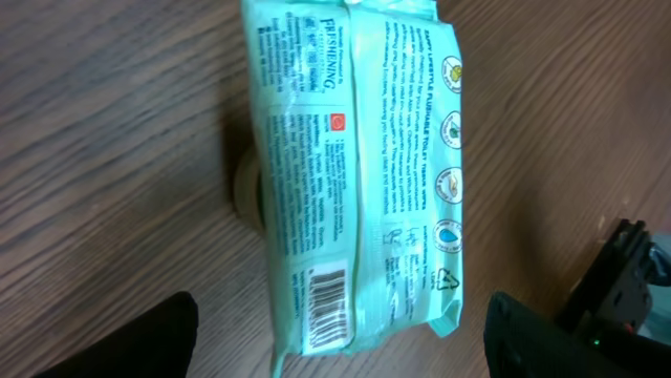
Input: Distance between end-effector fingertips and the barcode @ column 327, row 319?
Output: 0.014 m
